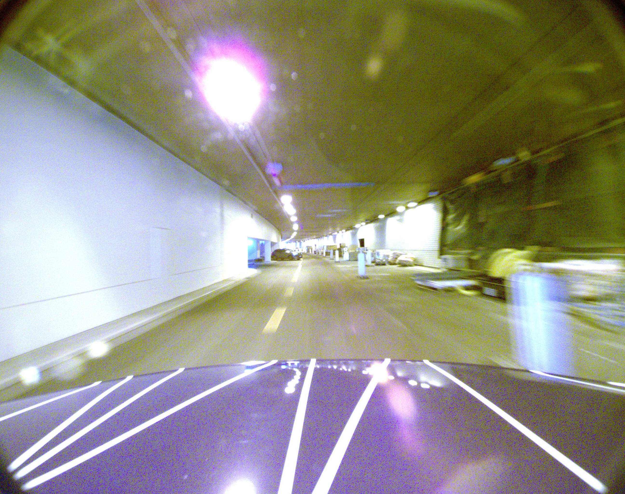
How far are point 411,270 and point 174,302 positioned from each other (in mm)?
12571

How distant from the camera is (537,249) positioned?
23.8 ft

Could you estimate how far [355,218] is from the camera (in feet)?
73.9

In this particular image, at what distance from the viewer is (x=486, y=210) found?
369 inches

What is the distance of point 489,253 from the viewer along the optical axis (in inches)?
363

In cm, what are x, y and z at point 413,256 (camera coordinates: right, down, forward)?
(724, 52, 1590)

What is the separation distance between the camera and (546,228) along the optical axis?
7.01 metres

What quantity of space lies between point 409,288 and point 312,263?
14.7 m

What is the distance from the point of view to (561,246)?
6.60 meters

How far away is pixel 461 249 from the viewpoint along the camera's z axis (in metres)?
10.9

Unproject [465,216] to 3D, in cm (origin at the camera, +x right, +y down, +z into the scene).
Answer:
(736, -159, 1067)

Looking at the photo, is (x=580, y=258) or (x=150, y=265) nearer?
(x=150, y=265)

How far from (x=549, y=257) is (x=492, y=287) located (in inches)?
97.4

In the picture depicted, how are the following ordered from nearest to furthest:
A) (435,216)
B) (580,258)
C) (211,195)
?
(580,258) → (211,195) → (435,216)

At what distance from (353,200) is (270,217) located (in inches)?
344

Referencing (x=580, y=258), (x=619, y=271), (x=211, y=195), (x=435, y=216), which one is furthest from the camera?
(x=435, y=216)

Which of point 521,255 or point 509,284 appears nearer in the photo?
point 521,255

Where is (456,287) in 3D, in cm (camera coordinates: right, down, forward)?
(447, 119, 689)

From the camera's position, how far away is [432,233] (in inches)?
536

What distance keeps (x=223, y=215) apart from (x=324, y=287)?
19.3ft

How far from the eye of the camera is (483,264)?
29.1 ft

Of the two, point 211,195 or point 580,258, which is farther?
point 211,195

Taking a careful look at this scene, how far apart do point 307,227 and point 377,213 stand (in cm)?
1343
